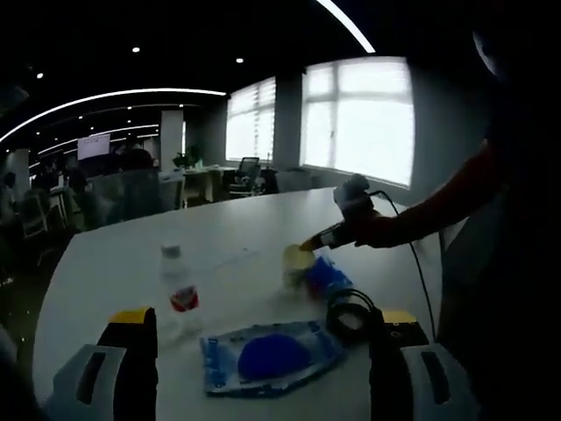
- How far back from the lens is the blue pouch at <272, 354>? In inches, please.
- 9.6 in
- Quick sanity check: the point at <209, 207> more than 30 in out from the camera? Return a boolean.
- True
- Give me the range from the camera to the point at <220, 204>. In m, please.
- 0.973 m
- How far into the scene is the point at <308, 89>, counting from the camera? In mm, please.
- 2225 mm
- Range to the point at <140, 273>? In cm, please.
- 41.5 cm
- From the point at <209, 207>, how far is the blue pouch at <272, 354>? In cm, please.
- 81.8 cm
